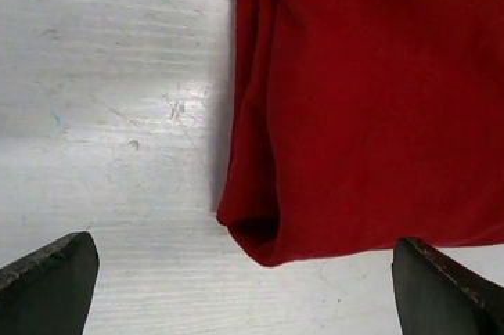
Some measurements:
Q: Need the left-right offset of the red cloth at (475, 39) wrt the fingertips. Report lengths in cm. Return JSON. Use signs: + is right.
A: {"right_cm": 8.4}
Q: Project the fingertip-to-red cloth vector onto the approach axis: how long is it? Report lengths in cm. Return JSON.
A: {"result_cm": 8.9}
